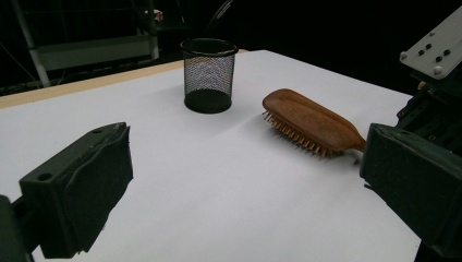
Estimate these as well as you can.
The estimated length of the hairbrush at (304, 119) is 5.4 in.
In reality, the hairbrush at (304, 119) is 2.5 in wide.
